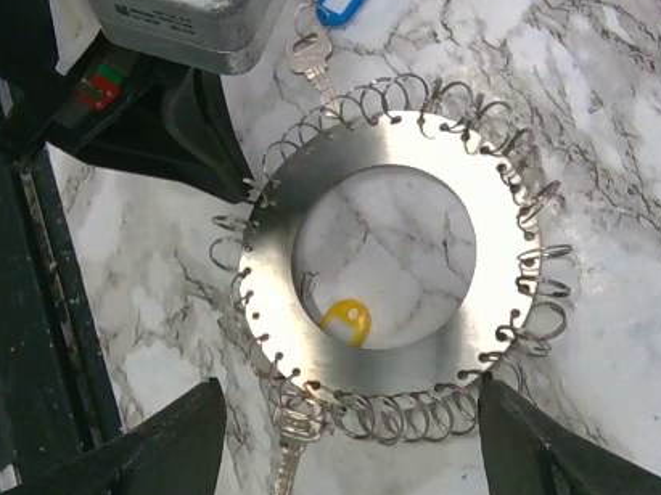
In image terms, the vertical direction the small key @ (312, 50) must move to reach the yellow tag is down.
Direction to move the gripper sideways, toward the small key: left.
